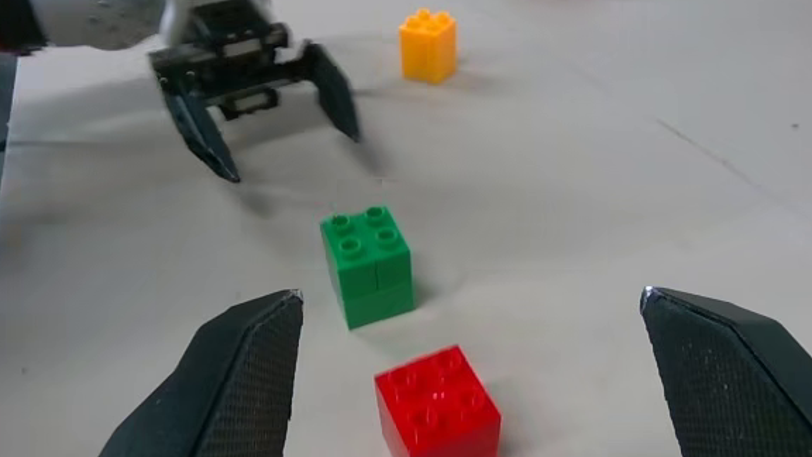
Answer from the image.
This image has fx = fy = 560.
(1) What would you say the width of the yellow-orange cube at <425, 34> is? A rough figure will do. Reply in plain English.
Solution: The yellow-orange cube at <425, 34>: about 40 mm.
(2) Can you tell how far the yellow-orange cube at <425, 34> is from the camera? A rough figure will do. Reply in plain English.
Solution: Estimated at 380 mm.
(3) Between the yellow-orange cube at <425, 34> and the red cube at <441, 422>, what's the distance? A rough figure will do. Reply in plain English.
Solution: It comes to 292 mm.
